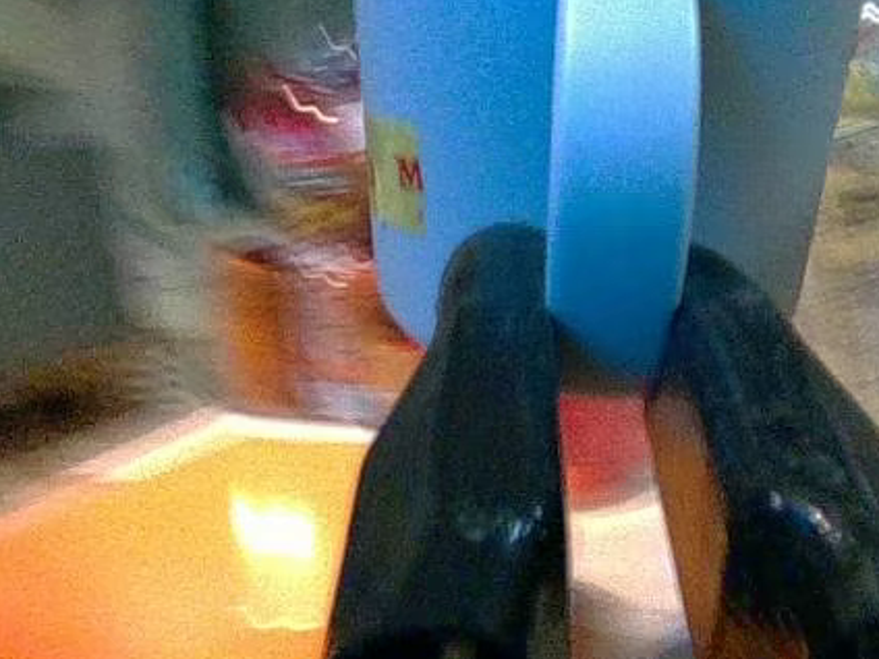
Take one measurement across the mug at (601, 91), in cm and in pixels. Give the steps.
True size ≈ 6.8 cm
Edges: (363, 88), (840, 95)
Apparent size = sqrt((840 - 363)^2 + (95 - 88)^2) = 477 px
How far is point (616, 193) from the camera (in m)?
0.075
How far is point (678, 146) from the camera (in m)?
0.075
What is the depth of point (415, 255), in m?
0.125
